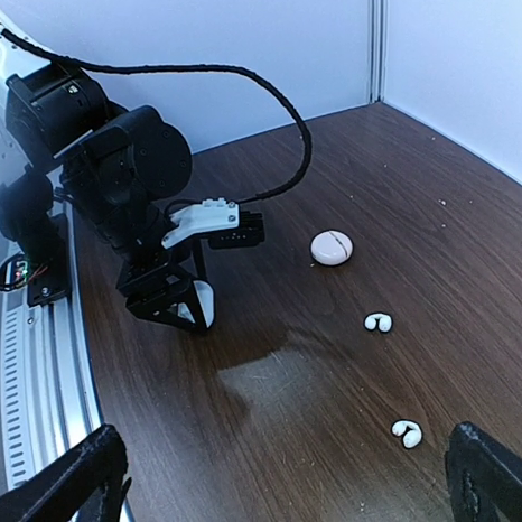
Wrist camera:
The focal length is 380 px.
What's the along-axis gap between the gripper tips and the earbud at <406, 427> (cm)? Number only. 15
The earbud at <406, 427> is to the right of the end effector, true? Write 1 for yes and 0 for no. 1
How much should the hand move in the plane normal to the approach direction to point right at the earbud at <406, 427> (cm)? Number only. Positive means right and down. (11, 18)
